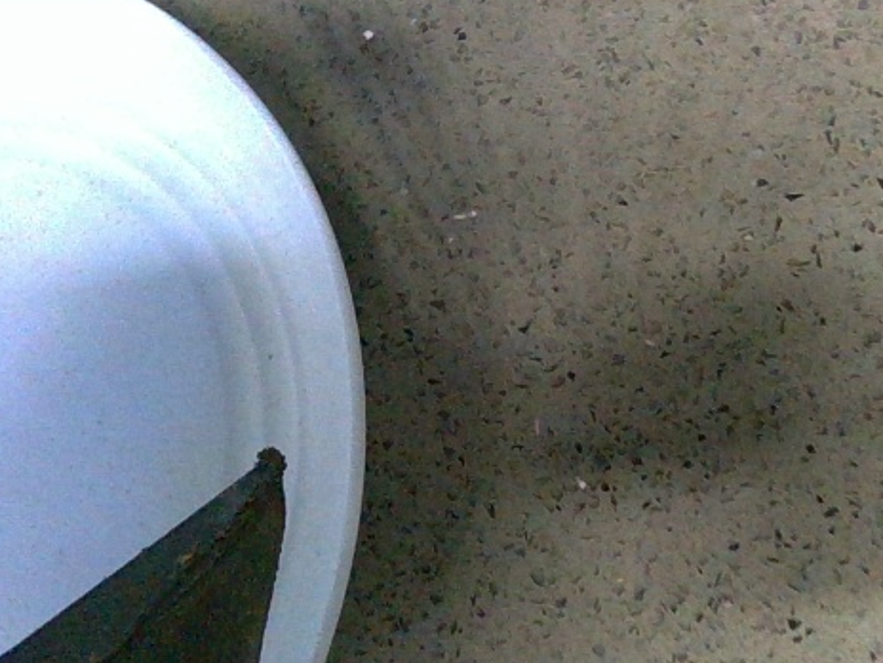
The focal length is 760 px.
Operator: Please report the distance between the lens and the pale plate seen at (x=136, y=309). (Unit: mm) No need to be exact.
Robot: 166 millimetres
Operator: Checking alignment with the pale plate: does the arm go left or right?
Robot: Left
